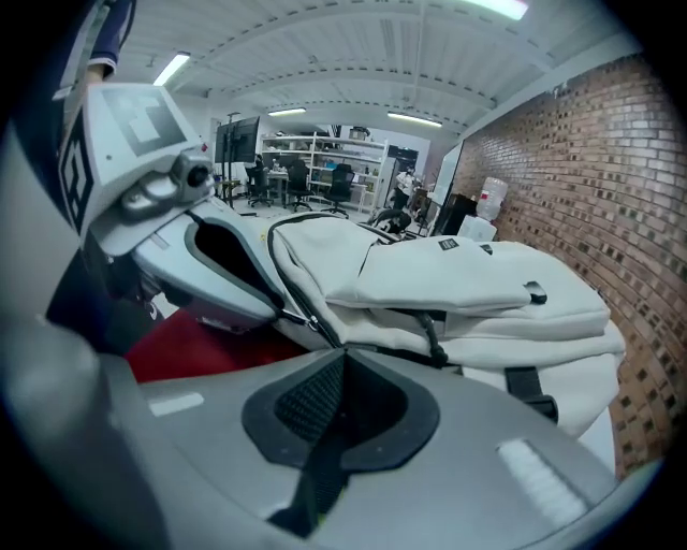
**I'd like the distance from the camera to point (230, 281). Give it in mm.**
Roughly 97 mm from the viewpoint.

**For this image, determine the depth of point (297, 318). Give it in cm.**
Looks like 14.0 cm.

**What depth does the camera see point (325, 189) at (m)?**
Maybe 4.199 m.

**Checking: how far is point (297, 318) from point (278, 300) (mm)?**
Just about 24 mm.

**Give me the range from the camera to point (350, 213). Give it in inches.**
About 154.5 in from the camera.

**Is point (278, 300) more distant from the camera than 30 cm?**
no

